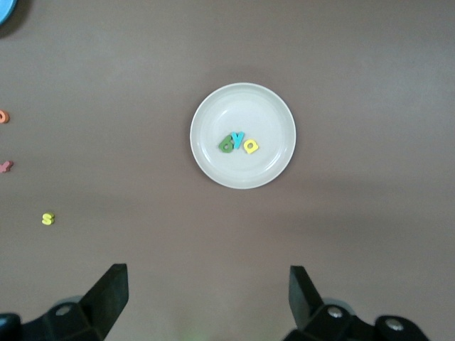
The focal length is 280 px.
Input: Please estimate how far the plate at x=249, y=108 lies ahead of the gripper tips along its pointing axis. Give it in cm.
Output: 37.8 centimeters
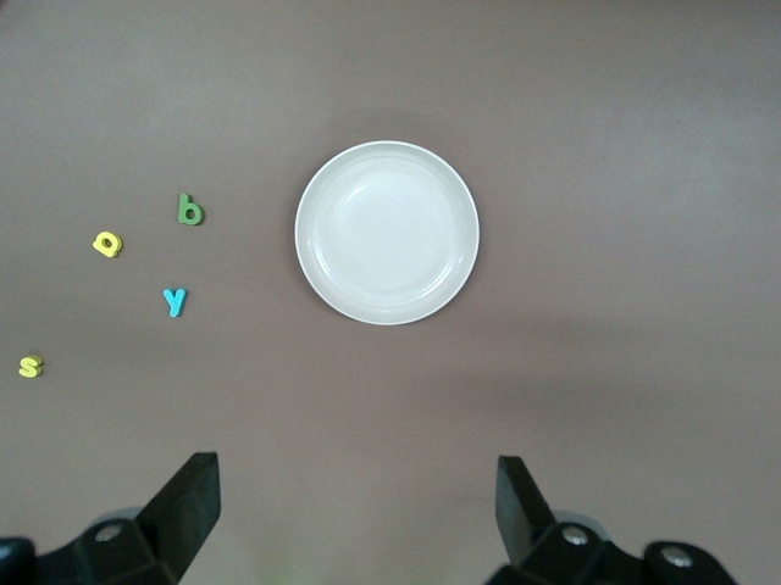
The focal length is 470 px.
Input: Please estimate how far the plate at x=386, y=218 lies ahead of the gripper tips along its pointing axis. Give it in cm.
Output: 37.6 centimeters
